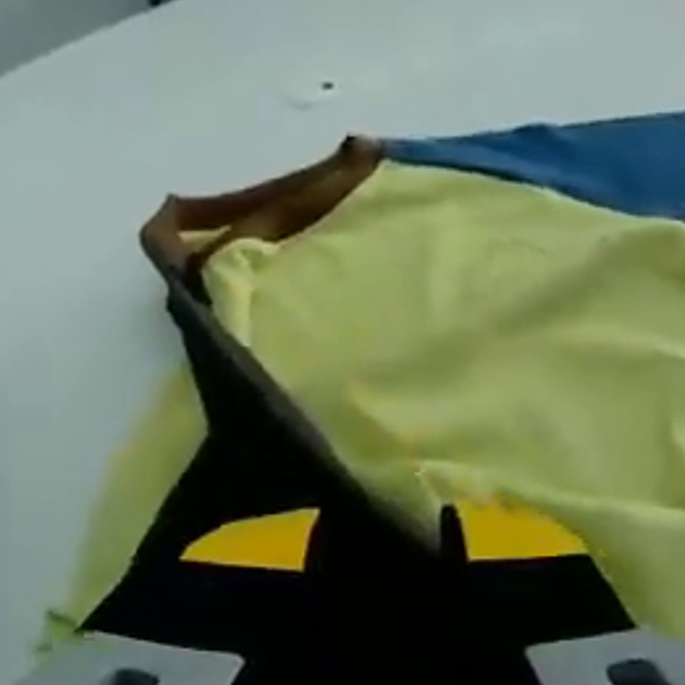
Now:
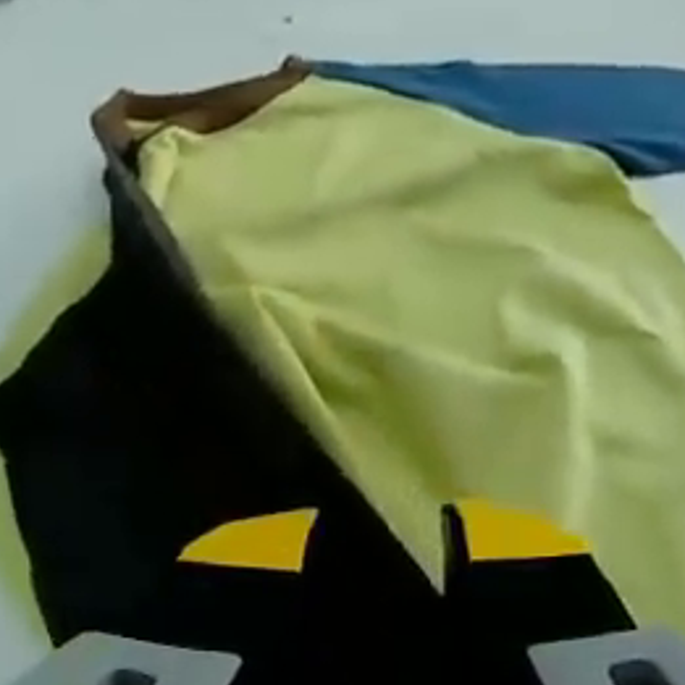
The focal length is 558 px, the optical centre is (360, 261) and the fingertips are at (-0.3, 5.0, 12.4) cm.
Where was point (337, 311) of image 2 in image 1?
[513, 476]
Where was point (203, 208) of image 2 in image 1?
[302, 343]
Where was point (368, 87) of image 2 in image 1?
[451, 171]
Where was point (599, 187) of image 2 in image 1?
out of view
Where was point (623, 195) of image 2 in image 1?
out of view
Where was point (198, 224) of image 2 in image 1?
[303, 366]
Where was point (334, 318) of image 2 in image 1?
[513, 486]
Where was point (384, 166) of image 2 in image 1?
[503, 272]
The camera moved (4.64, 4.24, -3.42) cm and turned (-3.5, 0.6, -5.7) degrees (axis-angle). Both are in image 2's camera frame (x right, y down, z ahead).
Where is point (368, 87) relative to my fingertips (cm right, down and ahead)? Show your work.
Same point in image 1: (451, 171)
Lens distortion: small
With the camera's turn undone = (451, 171) rotated by (3.5, -0.6, 5.7) degrees = (456, 145)
Disparity in x = 456 - 368 = 88 px
Pixels from centre = 456 - 360 = 96 px
Depth = (focal length × move right - pixels from centre × move ahead) / disparity = (558 × 4.64 - 96 × (-3.42)) / 88 = (2589.12 - (-328.32)) / 88 = 2917.44 / 88 = 33.2 cm
Right of the camera ≈ 0.5 cm
Down from the camera ≈ -10.7 cm
Offset = (right, down, depth) - fingertips = (0.5, -10.7, 33.2) - (-0.3, 5.0, 12.4) = (0.8, -15.7, 20.8) cm
Is that point where the fingertips would close? no
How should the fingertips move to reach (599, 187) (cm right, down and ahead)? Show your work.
Same point in image 1: out of view, so can't triangulate
Depth by eye ≈ 24.7 cm
Right of the camera ≈ 11.4 cm
Down from the camera ≈ -3.5 cm
Offset = (right, down, depth) - fingertips = (11.4, -3.5, 24.7) - (-0.3, 5.0, 12.4) = (11.7, -8.5, 12.3) cm
Is that point where the fingertips would close? no
